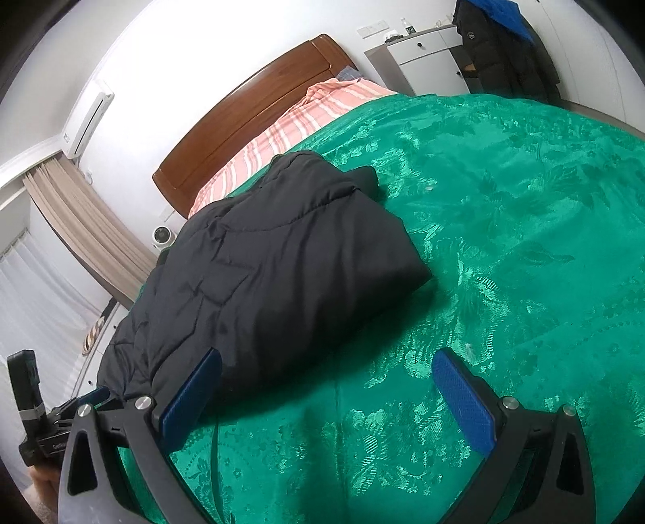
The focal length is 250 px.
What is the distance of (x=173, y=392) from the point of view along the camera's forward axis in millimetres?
71

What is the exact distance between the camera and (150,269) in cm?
220.5

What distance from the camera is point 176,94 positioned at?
1.37m

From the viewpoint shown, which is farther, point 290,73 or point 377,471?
point 290,73

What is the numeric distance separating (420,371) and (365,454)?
0.177 feet

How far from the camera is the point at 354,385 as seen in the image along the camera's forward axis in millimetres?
137

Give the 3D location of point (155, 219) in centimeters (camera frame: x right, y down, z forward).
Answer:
(-176.9, -60.2, 208.1)

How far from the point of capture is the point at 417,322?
139mm

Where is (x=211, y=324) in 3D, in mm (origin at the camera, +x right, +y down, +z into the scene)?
(-76, 31, 150)

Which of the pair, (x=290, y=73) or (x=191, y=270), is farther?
(x=290, y=73)

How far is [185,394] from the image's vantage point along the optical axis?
0.07 metres

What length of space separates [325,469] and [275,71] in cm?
209.6

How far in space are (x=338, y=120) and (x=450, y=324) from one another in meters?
1.05

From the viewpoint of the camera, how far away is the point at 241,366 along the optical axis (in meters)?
0.14

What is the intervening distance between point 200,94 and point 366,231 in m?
2.21

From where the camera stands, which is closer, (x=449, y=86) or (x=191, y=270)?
(x=191, y=270)

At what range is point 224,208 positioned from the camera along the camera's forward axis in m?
0.21

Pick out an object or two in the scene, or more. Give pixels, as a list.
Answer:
- white dresser [427, 60]
